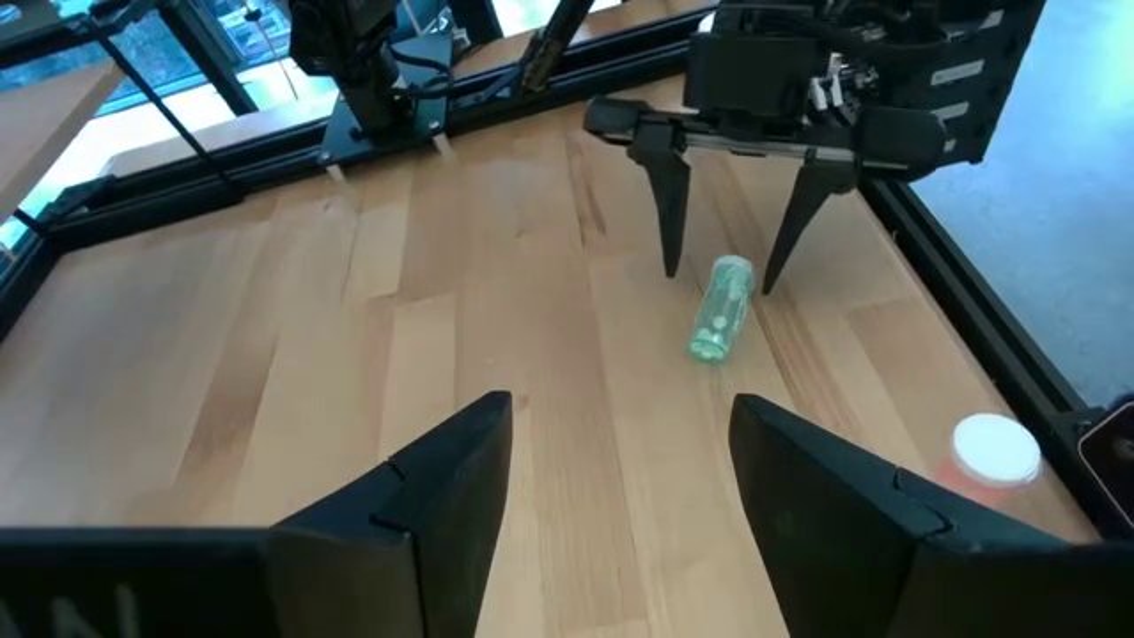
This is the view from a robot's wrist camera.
Working up from the photo's lower edge, would the bottle at pixel column 722, row 311 be met later than the white cap at pixel column 998, row 458?
1) yes
2) no
Answer:
1
Is it correct to say that the white cap at pixel column 998, row 458 sits farther from the camera than the bottle at pixel column 722, row 311?
1) no
2) yes
Answer:
1
Taking x as the pixel column, increasing rightward, which object would argmax over x return: the bottle at pixel column 722, row 311 or the white cap at pixel column 998, row 458?
1) the white cap
2) the bottle
Answer:
1
If the arm drove the camera straight at either of the white cap at pixel column 998, row 458 or the bottle at pixel column 722, row 311 at the same speed, which would leave less time to stop before impact?
1) the white cap
2) the bottle
Answer:
1
To approach the bottle at pixel column 722, row 311 from the side away from the white cap at pixel column 998, row 458, do I come in from the left or right, in the camera view?
1) left
2) right
Answer:
1
